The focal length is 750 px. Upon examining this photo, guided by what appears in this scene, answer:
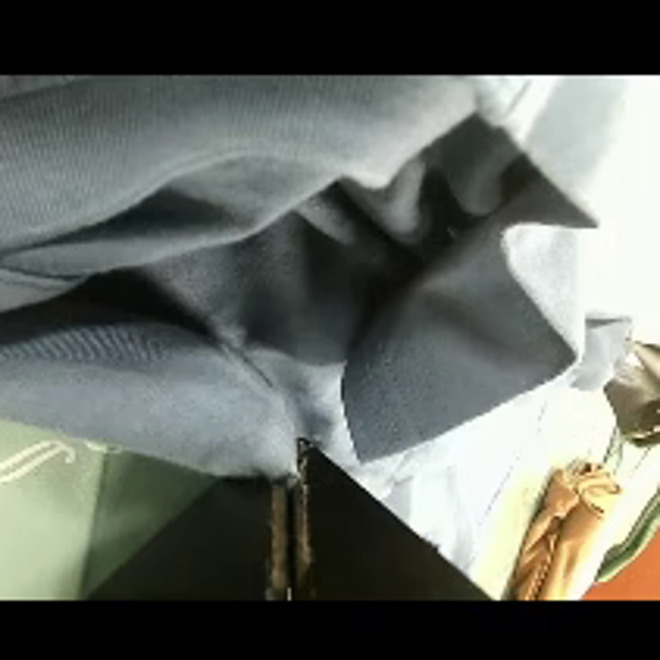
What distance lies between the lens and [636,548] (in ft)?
3.986

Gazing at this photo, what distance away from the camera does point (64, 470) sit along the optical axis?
197mm

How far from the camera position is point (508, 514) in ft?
2.057

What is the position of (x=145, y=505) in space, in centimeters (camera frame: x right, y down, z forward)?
(-5.6, 5.4, 22.7)

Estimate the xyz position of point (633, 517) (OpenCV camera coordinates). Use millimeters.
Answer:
(484, 300, 1213)

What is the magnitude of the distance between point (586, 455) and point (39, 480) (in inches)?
28.74

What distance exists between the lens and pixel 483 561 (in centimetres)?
61.1

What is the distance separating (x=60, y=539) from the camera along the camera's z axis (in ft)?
0.669

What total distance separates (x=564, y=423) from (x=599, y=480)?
0.537 feet

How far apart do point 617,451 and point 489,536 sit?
445mm

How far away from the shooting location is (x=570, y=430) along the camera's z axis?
2.353 feet

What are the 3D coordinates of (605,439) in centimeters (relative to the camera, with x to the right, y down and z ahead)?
(31.9, 12.7, 88.4)

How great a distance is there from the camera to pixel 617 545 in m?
1.225

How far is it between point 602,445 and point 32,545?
31.40 inches

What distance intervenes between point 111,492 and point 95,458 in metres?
0.014

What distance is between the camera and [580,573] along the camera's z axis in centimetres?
76.5

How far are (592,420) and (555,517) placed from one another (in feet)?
0.398

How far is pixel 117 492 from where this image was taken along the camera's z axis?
0.216 meters
